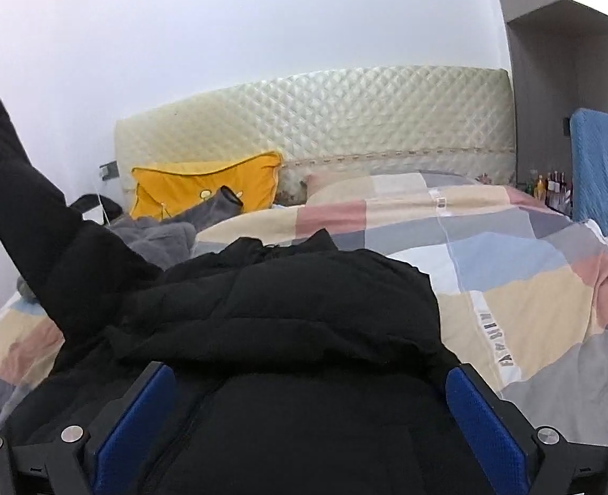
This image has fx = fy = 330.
### Find the distance between the point at x=458, y=65 and the camera.
Around 107.9 cm.

### Estimate the distance from the camera to the point at x=115, y=92.
Around 128.3 cm.

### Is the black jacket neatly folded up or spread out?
It is spread out, with one sleeve reaching off to the left.

### How far away does the point at x=344, y=376 sit from the point where this was shot?
Around 29.5 cm.

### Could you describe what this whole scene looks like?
This is a bedroom with a bed against a pale wall, covered in bedding with blocks of blue, beige, grey and pinkish red. A black padded jacket is spread out in front, with two blue-padded gripper jaws at the lower edges of the view. Behind it are a yellow pillow, some grey fabric and a cream quilted headboard, with a group of small bottles off to the right.

### How much distance lies between the patchwork quilt at x=549, y=299 and the point at x=401, y=106, point to point?
Around 92.2 cm.

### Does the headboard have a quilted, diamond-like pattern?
Yes, the cream headboard has a quilted diamond pattern.

